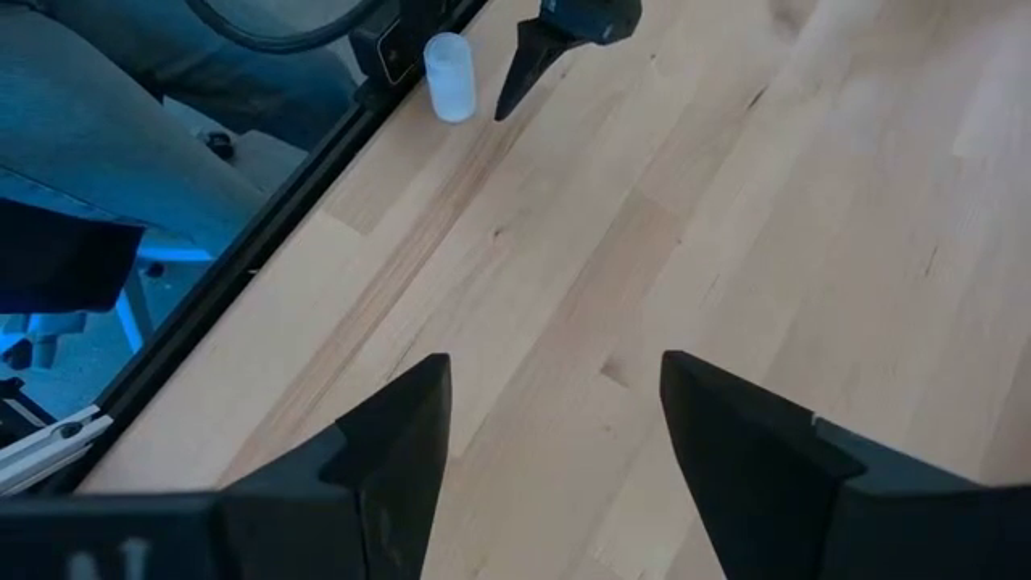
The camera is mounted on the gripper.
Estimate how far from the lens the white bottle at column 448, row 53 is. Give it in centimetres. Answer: 35.4 centimetres
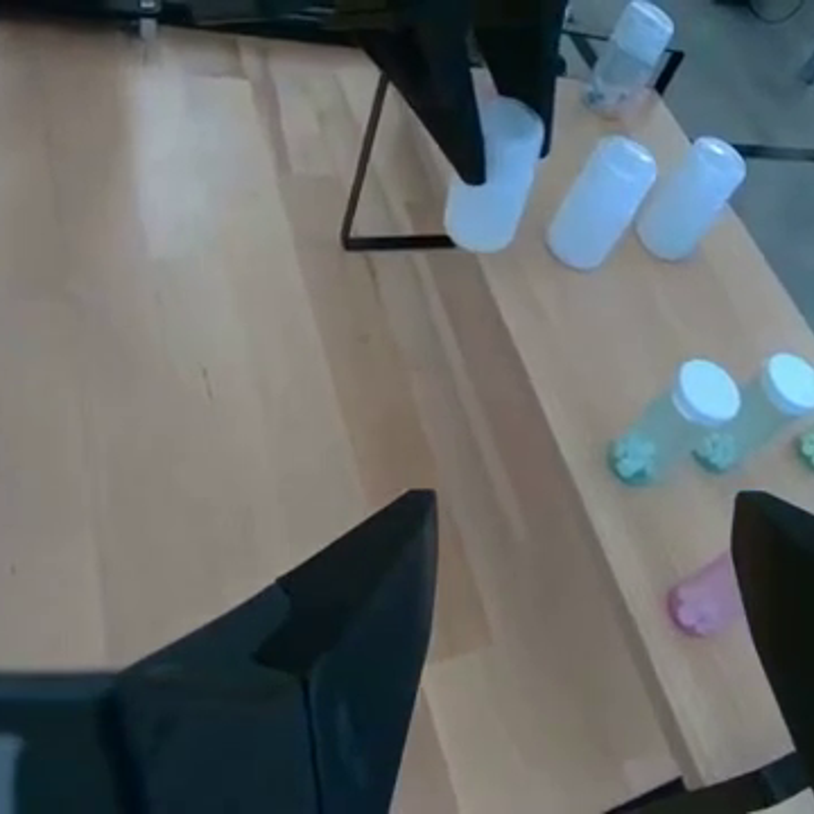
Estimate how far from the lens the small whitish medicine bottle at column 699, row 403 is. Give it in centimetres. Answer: 27.0 centimetres
